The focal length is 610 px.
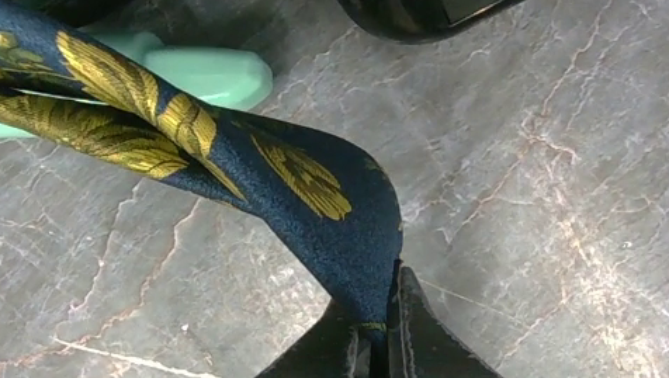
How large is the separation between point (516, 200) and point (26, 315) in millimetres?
190

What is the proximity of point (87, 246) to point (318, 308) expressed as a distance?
0.089 metres

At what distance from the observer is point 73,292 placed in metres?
0.237

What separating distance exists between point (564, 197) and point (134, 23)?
0.155 meters

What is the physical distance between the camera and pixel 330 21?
7.83 inches

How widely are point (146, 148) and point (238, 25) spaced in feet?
0.334

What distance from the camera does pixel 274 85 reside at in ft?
0.678

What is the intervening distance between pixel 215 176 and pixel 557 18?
0.414ft

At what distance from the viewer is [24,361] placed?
24.7cm

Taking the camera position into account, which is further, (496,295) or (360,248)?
(496,295)

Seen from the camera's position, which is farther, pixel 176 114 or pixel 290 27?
pixel 290 27

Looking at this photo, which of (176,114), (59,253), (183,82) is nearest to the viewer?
(176,114)

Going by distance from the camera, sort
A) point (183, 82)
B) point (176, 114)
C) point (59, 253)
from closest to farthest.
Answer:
point (176, 114) → point (183, 82) → point (59, 253)

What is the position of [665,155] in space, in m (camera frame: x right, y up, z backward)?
(0.105, 0.011, -0.184)

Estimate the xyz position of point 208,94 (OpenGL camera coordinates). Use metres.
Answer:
(-0.037, 0.028, -0.186)

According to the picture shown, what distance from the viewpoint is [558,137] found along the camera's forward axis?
190 mm

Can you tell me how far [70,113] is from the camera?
117 millimetres

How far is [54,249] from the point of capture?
0.235m

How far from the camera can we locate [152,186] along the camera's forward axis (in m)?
0.222

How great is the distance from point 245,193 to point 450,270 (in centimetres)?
11.4

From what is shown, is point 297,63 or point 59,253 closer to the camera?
point 297,63

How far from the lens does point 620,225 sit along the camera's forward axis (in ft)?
0.623

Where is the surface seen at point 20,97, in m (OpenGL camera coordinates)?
(-0.058, 0.017, -0.120)
